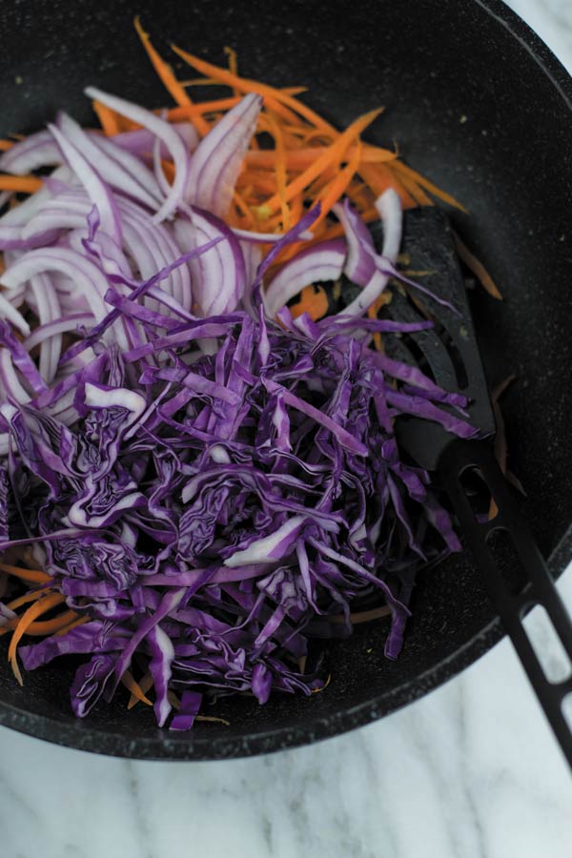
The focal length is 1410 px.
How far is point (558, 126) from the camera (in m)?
0.500
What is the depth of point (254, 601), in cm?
47.5
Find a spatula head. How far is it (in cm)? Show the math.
Position in the image: (442, 338)
Edge pixels: (425, 207), (435, 466)
Apparent size = sqrt((435 - 425)^2 + (466 - 207)^2) = 259 px
Physical size ≈ 9.5 cm
Distance = focal length * physical size / apparent size = 1410 * 9.5 / 259 = 51.7 cm
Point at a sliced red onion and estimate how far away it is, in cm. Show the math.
Position in the image: (163, 135)
Edge pixels: (94, 87), (182, 197)
Apparent size = sqrt((182 - 94)^2 + (197 - 87)^2) = 141 px
Physical size ≈ 5.4 cm
Distance = focal length * physical size / apparent size = 1410 * 5.4 / 141 = 54.0 cm
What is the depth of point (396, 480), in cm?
49.1
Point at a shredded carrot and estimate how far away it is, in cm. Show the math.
Position in the image: (256, 87)
Edge pixels: (173, 49), (337, 132)
Apparent size = sqrt((337 - 173)^2 + (132 - 49)^2) = 184 px
Physical size ≈ 7.2 cm
Distance = focal length * physical size / apparent size = 1410 * 7.2 / 184 = 55.2 cm
